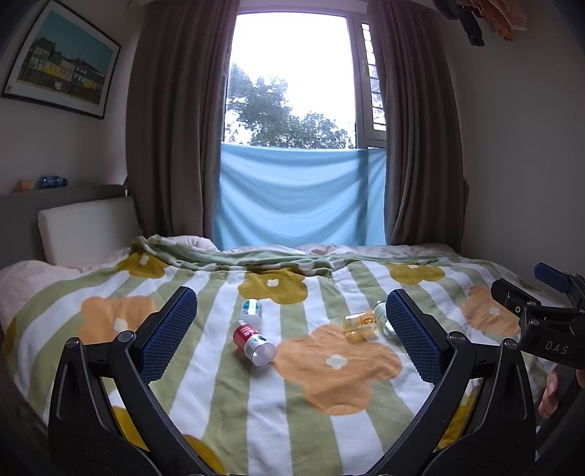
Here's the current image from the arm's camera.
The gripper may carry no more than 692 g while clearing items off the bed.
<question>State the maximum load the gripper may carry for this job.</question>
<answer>692 g</answer>
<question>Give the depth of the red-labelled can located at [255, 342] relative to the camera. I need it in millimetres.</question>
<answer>Its depth is about 410 mm.</answer>
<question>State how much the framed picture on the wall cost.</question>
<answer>Can't tell from the photo.</answer>
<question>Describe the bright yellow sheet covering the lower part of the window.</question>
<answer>The sheet is light blue, not yellow.</answer>
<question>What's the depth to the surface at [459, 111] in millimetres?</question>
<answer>Depth: 941 mm.</answer>
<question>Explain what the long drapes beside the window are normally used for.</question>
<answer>They are normally used to block light and give privacy.</answer>
